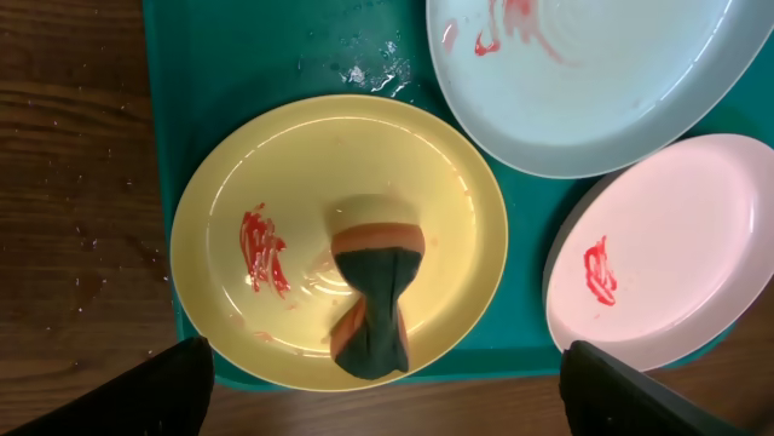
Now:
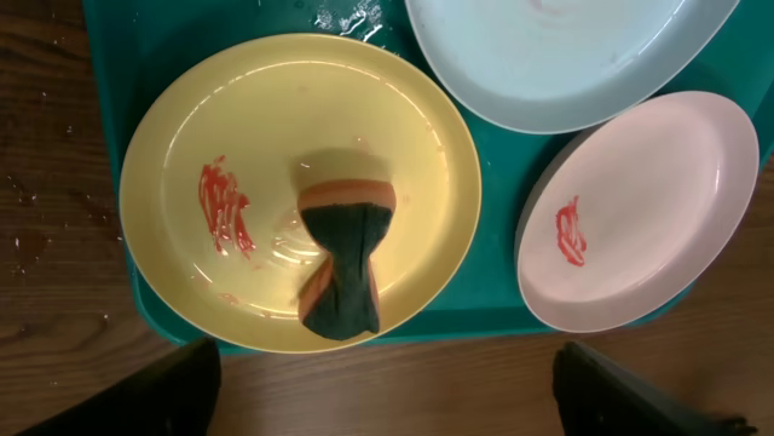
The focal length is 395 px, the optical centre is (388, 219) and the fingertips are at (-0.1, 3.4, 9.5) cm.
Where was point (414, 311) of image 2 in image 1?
[443, 351]
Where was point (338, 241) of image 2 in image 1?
[370, 283]
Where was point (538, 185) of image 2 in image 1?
[564, 228]
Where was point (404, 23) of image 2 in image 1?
[431, 80]
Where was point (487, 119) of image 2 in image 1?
[511, 165]
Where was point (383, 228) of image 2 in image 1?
[413, 270]
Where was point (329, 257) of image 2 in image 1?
[362, 298]
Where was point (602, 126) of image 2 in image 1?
[628, 169]
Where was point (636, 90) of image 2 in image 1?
[662, 133]
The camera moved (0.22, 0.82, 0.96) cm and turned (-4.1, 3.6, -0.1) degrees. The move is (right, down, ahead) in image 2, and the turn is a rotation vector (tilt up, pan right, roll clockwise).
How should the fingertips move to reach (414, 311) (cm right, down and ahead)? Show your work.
In image 1: (443, 351)
Lens distortion: small
Corrected for the turn = (443, 351) rotated by (4.1, -3.6, 0.1) degrees = (417, 320)
Shift in y = 320 − 311 = 9 px, too small to triangulate
Depth by eye ≈ 25.7 cm
Right of the camera = (x − centre x) × depth ÷ focal length = (414 − 388) × 25.7 ÷ 395 = 1.7 cm
Down from the camera = (y − centre y) × depth ÷ focal length = (311 − 219) × 25.7 ÷ 395 = 6.0 cm
From the fingertips = (right, down, depth) − fingertips = (1.7, 6.0, 25.7) − (-0.1, 3.4, 9.5) = (1.8, 2.6, 16.2) cm
Between the fingers? no
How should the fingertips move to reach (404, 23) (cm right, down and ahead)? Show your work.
In image 1: (431, 80)
Lens distortion: small
Corrected for the turn = (431, 80) rotated by (4.1, -3.6, 0.1) degrees = (407, 48)
Shift in y = 48 − 23 = 25 px
Pixels from centre = 48 − 219 = -171 px
Depth = (focal length × move down − pixels from centre × move ahead) ÷ shift = (395 × 0.82 − (-171) × 0.96) ÷ 25 = (323.9 − (-164.16)) ÷ 25 = 488.06 ÷ 25 = 19.5 cm
Right of the camera = (x − centre x) × depth ÷ focal length = (404 − 388) × 19.5 ÷ 395 = 0.8 cm
Down from the camera = (y − centre y) × depth ÷ focal length = (23 − 219) × 19.5 ÷ 395 = -9.7 cm
From the fingertips = (right, down, depth) − fingertips = (0.8, -9.7, 19.5) − (-0.1, 3.4, 9.5) = (0.9, -13.1, 10.0) cm
Between the fingers? no
